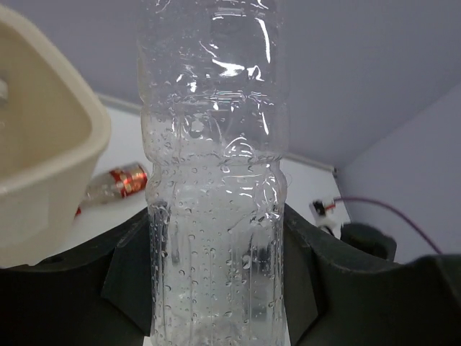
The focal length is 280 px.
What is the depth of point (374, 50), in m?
0.625
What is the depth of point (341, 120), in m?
0.806
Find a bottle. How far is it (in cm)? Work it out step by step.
Position in the image: (111, 187)
Edges: (105, 173), (115, 201)
Span in pixels = sqrt((115 - 105)^2 + (201 - 173)^2) = 30 px
Real span: about 5.1 cm
Distance = focal length * real span / span in pixels = 280 * 5.1 / 30 = 47.6 cm
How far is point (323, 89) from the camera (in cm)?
70.3
